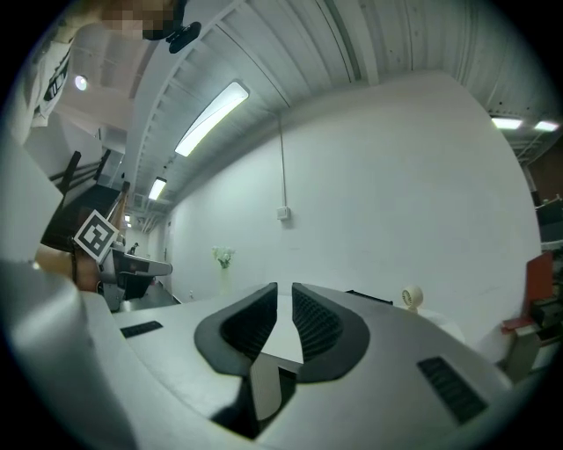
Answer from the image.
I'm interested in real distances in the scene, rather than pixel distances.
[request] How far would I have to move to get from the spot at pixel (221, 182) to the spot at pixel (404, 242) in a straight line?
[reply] 2.01 m
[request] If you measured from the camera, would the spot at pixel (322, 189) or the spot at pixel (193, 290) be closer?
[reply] The spot at pixel (322, 189)
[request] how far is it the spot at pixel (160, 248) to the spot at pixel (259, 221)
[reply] 5.19 m
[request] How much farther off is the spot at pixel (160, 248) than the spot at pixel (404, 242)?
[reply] 3.30 m
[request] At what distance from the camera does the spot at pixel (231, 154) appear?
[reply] 1.73 m
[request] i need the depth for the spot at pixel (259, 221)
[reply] 1.15 m
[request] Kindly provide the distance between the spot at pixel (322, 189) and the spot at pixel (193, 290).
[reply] 2.35 m
